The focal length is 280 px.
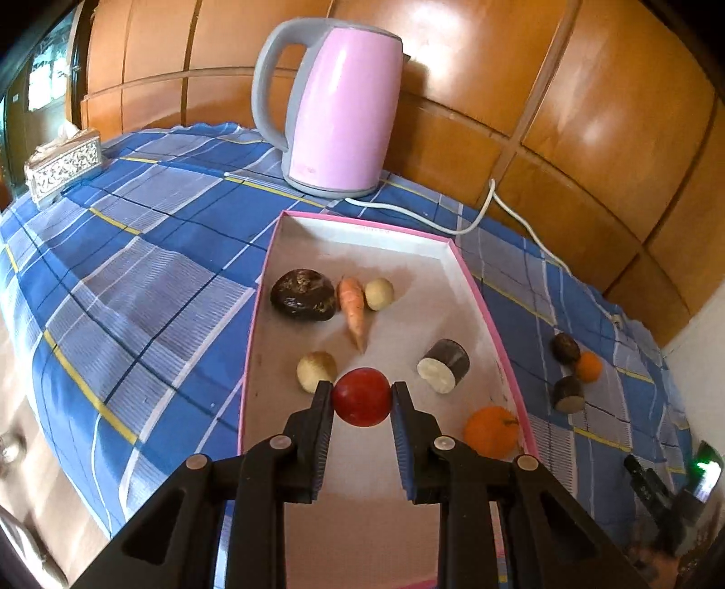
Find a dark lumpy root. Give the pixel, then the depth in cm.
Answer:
(303, 294), 19.7 cm

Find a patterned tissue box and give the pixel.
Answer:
(63, 168)

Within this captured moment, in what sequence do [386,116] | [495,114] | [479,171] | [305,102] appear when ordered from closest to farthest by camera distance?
1. [305,102]
2. [386,116]
3. [495,114]
4. [479,171]

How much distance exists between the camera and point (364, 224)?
0.908ft

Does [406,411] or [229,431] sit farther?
[229,431]

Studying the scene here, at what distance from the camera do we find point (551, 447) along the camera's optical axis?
195mm

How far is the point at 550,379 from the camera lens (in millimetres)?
254

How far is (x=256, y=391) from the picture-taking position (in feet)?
0.546

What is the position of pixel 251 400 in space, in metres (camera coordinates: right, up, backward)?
(-0.066, -0.052, -0.155)

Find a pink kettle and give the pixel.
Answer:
(340, 104)

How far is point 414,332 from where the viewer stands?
0.232 metres

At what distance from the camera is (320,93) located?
24.7 cm

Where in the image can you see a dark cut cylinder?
(444, 364)

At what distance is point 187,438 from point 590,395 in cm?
42.4

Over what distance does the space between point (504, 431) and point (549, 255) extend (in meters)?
0.416

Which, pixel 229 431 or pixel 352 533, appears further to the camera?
pixel 229 431

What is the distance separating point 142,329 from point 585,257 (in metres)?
0.720

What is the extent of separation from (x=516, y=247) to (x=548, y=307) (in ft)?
0.428

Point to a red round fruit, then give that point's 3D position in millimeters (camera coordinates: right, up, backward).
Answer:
(361, 396), at (0, -32, -105)

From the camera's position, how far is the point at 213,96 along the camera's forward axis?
1.451ft

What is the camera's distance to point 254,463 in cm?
6.3

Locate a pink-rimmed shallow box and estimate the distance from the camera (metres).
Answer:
[263, 290], 0.193 metres

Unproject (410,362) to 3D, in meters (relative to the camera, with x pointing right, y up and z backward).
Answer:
(0.039, -0.036, -0.212)
